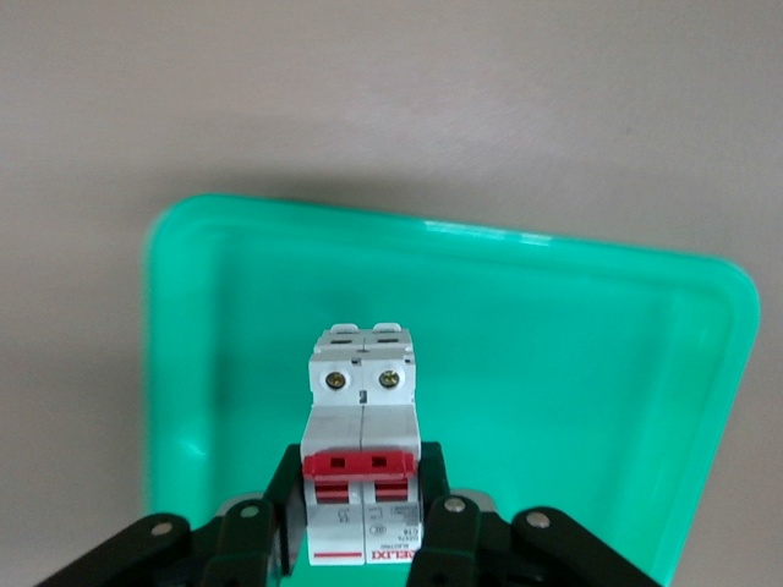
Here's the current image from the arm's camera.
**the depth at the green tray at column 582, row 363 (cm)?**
approx. 29.3 cm

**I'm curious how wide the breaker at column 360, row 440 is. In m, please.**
approx. 0.035 m

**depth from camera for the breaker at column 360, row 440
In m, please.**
approx. 0.138 m

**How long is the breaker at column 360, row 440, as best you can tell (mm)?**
approx. 79 mm

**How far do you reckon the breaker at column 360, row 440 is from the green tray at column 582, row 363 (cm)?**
approx. 20.1 cm

